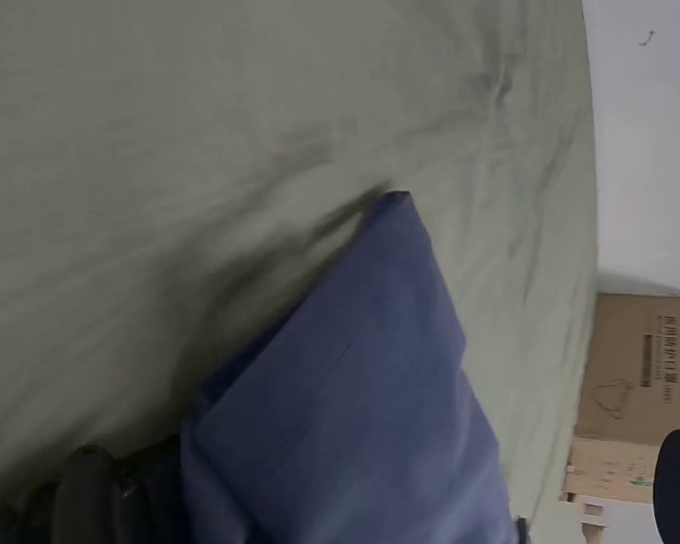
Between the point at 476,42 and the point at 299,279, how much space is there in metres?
0.166

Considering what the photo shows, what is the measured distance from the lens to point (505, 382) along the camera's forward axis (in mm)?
270

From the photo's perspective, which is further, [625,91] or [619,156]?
[619,156]

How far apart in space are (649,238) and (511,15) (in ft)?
3.826

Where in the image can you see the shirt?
(356, 444)

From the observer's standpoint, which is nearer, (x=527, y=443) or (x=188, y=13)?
(x=188, y=13)

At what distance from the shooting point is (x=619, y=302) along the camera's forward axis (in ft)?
3.956

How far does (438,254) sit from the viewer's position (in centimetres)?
16.9

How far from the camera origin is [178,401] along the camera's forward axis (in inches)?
3.20

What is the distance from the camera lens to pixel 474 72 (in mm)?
184

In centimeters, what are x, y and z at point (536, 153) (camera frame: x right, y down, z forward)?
(16.3, -10.1, 30.3)

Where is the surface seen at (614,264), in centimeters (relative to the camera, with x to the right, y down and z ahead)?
(92.7, -2.0, 115.4)

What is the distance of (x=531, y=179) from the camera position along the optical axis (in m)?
0.289

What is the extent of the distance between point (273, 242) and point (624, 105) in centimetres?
111.5

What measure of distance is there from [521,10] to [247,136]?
287mm

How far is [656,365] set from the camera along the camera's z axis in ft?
3.172

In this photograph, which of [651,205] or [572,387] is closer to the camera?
[572,387]

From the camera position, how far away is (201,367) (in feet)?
0.283
